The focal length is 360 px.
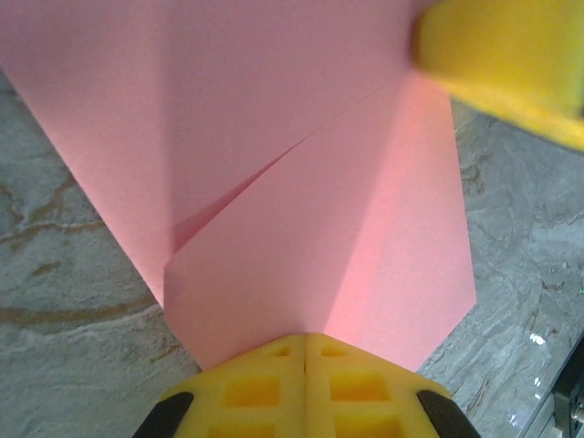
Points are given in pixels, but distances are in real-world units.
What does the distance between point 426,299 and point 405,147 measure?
5.6 centimetres

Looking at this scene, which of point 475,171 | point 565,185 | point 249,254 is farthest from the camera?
point 565,185

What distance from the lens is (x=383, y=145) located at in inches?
3.76

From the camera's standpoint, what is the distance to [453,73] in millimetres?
84

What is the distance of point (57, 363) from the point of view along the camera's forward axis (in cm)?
6.1

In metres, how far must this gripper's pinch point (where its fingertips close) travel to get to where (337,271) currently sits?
0.023

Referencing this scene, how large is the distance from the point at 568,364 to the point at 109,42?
1.060ft

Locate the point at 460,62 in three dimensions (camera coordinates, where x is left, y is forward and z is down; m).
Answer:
(-0.038, 0.083, -0.037)

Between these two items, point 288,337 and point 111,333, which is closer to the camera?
point 111,333

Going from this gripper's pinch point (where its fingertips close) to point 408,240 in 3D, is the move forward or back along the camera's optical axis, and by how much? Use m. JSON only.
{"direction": "forward", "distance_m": 0.018}

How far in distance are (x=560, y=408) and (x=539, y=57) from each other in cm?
28.6

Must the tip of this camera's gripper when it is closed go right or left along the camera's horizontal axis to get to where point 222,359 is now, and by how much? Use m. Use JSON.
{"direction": "left", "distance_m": 0.018}

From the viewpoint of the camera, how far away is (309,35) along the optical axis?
2.98 inches

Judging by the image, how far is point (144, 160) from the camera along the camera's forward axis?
0.204ft

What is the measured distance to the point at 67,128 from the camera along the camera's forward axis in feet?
0.179

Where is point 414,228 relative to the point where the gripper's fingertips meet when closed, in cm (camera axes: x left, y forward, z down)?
(-3.6, 1.9, -3.2)

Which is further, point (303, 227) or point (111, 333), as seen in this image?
point (303, 227)

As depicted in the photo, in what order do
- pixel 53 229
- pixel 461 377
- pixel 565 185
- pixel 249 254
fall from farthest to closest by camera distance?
pixel 565 185 → pixel 461 377 → pixel 249 254 → pixel 53 229

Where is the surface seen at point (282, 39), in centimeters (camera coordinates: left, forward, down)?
(0.3, 7.2, -3.6)

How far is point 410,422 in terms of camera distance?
0.181 feet

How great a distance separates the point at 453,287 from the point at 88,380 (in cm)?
11.8

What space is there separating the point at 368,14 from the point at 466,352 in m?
0.138

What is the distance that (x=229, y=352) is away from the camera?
8.1 cm

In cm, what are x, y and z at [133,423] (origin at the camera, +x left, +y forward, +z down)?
(3.3, 7.1, 4.1)

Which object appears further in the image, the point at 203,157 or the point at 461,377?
the point at 461,377

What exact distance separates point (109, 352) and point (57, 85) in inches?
1.83

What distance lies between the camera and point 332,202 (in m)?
0.089
